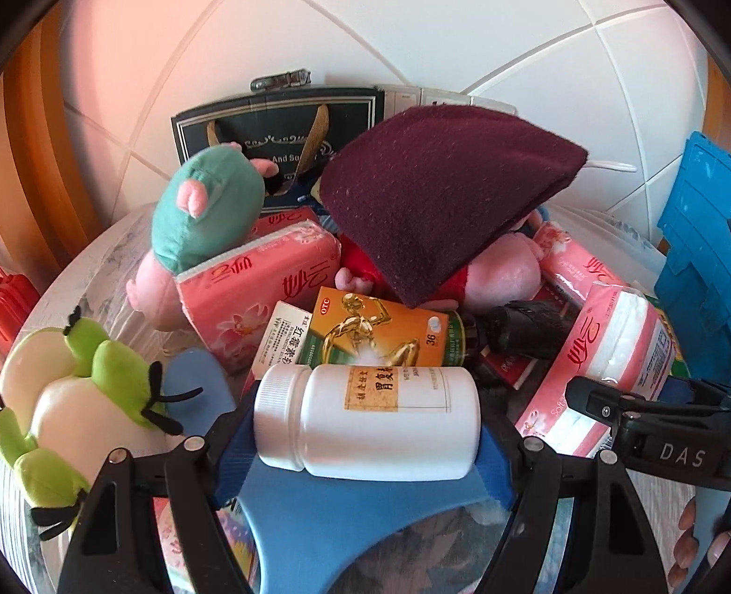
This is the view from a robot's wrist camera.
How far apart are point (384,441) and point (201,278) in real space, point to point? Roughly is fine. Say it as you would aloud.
One hundred fifty-two millimetres.
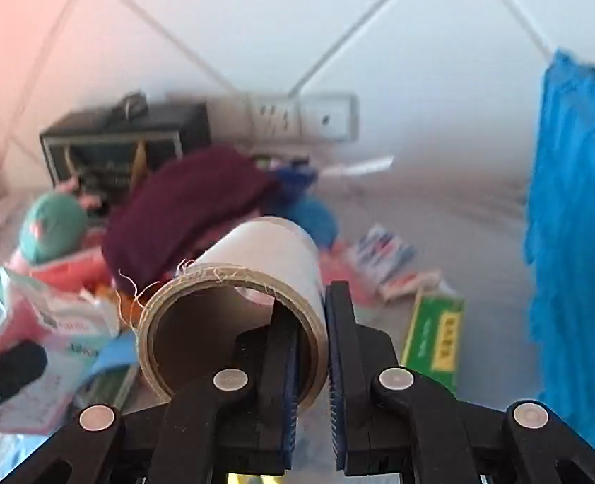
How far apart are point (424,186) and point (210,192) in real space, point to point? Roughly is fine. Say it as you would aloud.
Four hundred twenty-one millimetres.
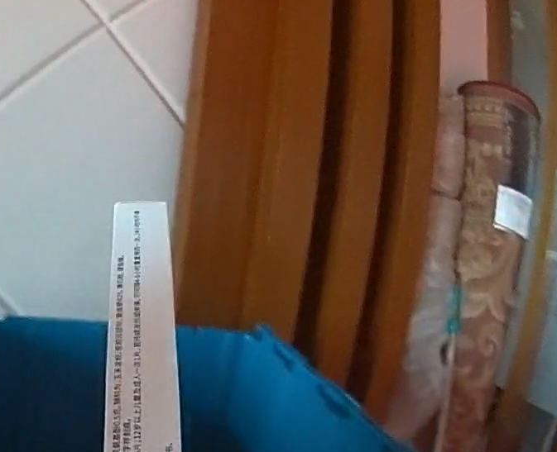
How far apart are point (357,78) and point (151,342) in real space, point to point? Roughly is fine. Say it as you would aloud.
Seven hundred eighty-one millimetres.
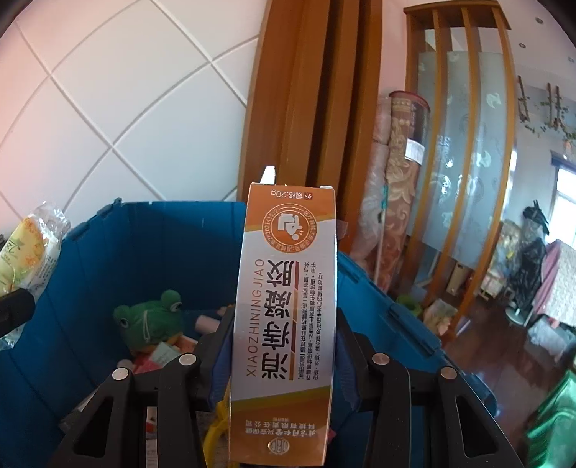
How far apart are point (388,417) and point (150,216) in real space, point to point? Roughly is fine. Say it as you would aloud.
Five hundred fifty-two millimetres.
